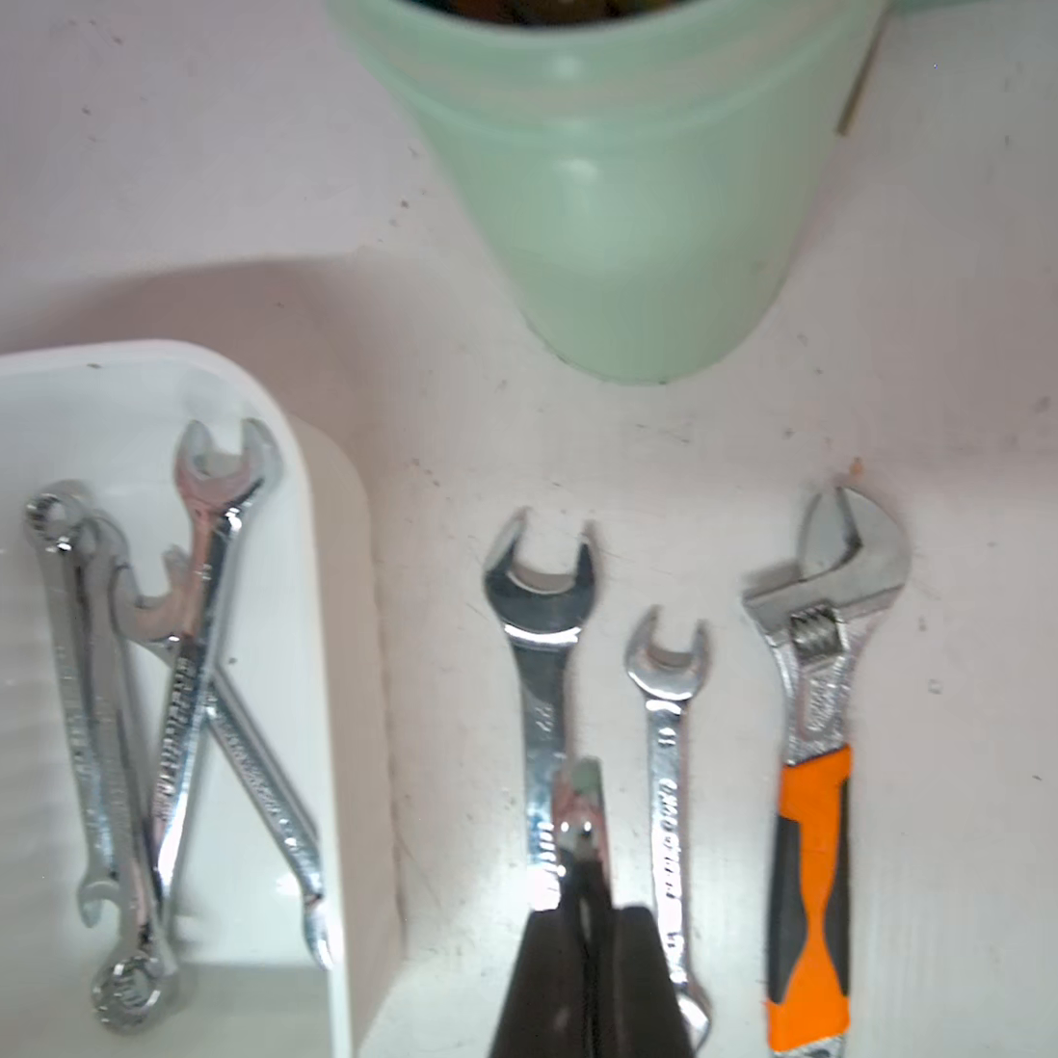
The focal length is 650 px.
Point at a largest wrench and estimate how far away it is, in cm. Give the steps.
Position in the image: (818, 616)
Edge pixels: (769, 1025), (839, 487)
Apparent size = √((839 - 769)² + (1025 - 487)²) = 543 px
Physical size ≈ 18.2 cm
Distance from the camera = focal length × physical size / apparent size = 650 × 18.2 / 543 = 21.8 cm
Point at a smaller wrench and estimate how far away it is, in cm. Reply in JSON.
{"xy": [221, 484], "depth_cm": 25.5}
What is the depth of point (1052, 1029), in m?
0.23
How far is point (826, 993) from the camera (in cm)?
23.0
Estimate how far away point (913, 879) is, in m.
0.23
